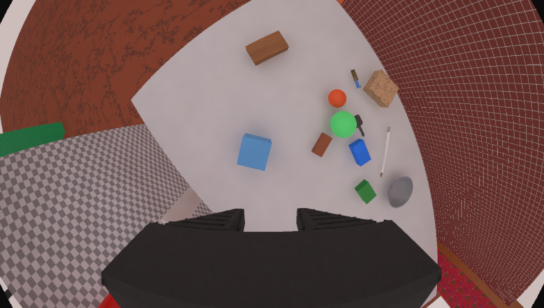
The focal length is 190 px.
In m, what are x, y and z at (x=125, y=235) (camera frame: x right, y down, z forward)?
(-0.311, 0.174, 0.287)

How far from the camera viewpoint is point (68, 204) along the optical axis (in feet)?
0.621

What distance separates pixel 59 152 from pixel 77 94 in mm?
1448

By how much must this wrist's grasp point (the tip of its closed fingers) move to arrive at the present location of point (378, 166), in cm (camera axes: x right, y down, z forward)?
(27.3, -1.2, 29.9)

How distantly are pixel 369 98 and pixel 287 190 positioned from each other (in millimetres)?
294

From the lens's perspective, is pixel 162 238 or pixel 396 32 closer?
pixel 162 238

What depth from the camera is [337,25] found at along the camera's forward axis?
347 millimetres

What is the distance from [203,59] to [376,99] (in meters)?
0.400

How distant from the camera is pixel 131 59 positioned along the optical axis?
89.6 cm

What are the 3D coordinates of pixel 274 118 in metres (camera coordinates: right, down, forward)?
(0.006, -0.077, 0.391)

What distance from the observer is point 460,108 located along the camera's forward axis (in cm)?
44.0

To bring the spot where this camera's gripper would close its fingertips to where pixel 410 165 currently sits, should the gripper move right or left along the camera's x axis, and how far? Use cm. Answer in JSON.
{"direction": "right", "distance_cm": 39.6}

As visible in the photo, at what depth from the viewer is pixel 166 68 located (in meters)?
0.353

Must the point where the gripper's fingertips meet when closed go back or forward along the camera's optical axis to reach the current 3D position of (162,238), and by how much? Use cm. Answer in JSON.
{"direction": "back", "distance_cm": 6.6}

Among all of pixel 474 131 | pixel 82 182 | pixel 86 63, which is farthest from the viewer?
pixel 86 63

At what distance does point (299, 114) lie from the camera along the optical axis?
0.391 metres

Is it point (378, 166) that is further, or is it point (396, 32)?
point (396, 32)

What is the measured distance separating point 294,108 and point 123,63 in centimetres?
129.5

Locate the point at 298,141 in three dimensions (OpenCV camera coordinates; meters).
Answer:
(0.058, -0.029, 0.404)

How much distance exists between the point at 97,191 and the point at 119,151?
0.521 ft

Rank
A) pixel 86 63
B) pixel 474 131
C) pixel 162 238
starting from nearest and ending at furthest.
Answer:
pixel 162 238, pixel 474 131, pixel 86 63

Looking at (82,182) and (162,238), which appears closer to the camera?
(162,238)

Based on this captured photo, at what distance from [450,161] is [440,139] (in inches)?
5.11

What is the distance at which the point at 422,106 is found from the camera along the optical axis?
66.1 centimetres

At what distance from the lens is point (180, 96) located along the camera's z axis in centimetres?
37.0

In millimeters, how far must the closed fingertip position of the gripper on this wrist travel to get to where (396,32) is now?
835

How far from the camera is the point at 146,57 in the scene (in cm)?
90.6
